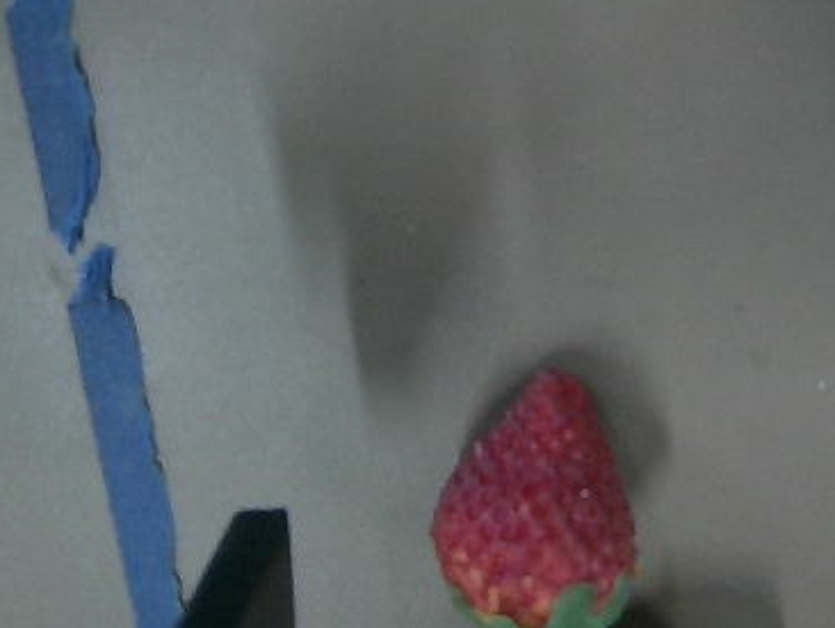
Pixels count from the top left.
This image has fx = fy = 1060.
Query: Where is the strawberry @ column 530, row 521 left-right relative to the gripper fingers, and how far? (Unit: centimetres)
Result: My estimate is 0.6 cm left.
